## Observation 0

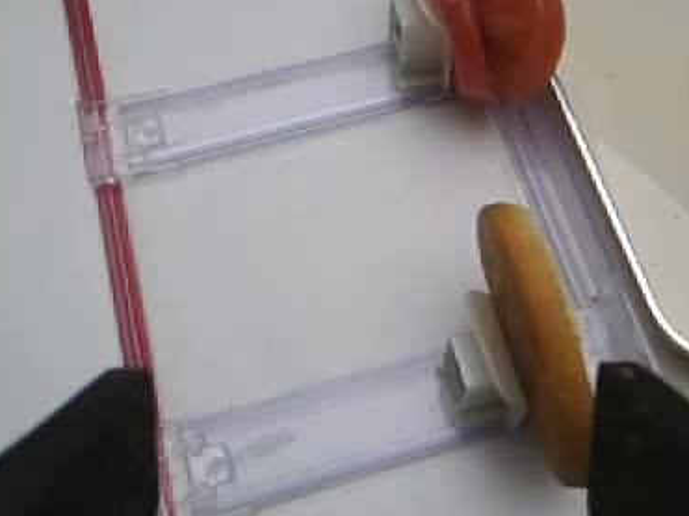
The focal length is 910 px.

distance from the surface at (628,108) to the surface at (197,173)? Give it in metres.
Approximately 0.182 m.
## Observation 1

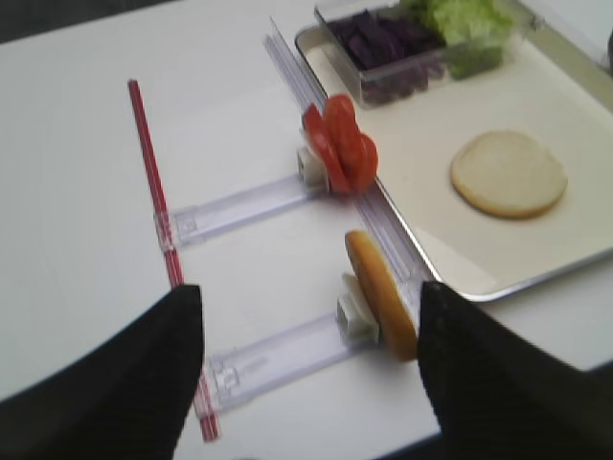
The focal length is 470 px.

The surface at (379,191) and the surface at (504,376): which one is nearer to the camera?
Should be the surface at (504,376).
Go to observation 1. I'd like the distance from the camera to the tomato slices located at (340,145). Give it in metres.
0.393 m, roughly.
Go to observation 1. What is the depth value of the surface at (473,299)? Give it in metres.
About 0.332 m.
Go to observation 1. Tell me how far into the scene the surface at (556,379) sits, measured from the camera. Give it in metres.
About 0.072 m from the camera.
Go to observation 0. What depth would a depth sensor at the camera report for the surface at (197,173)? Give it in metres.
0.377 m or so.
